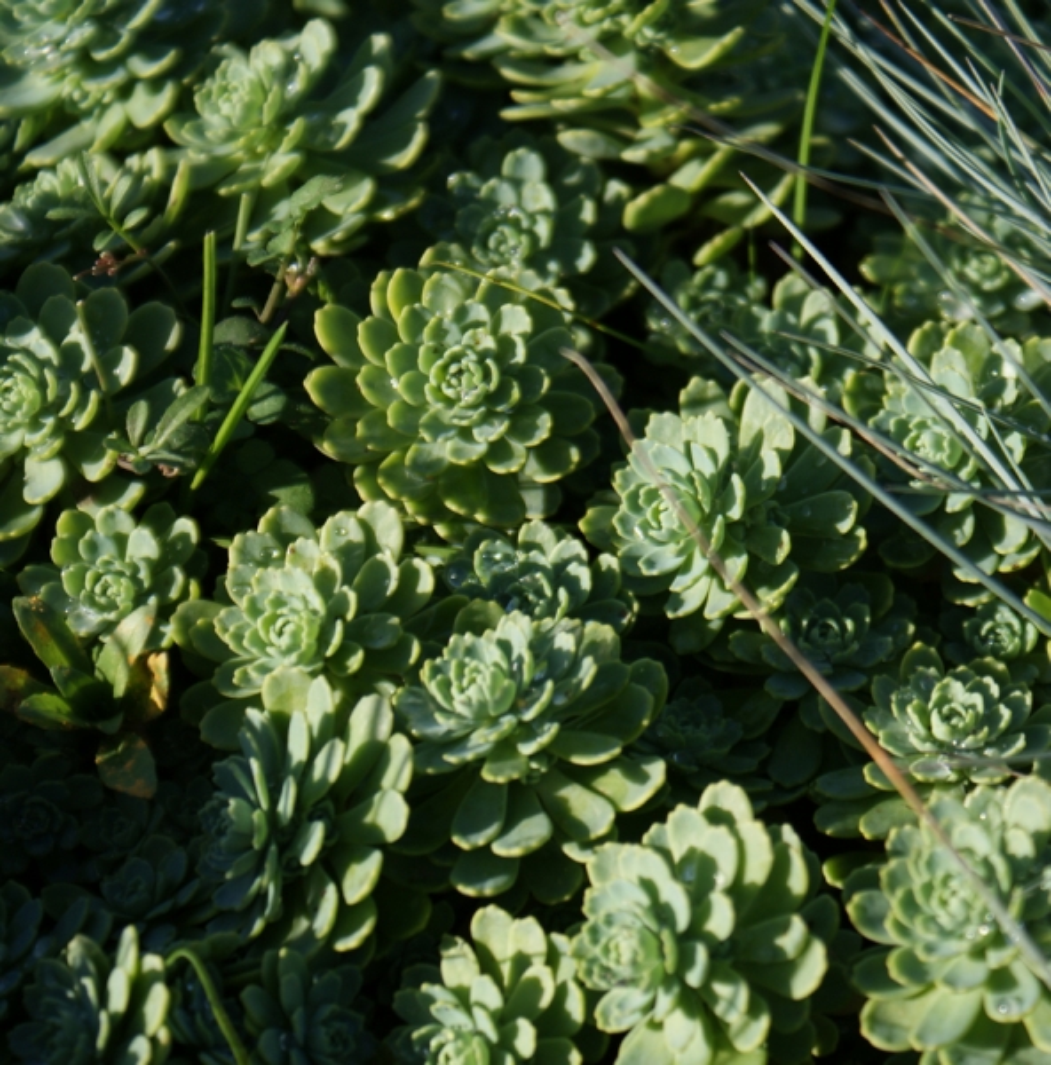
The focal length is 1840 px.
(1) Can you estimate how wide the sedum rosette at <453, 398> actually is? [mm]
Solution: 36 mm
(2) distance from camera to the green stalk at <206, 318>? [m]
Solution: 0.217 m
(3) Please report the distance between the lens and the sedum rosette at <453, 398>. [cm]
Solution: 22.0 cm
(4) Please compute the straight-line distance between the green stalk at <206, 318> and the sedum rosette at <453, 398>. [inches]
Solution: 1.2 in
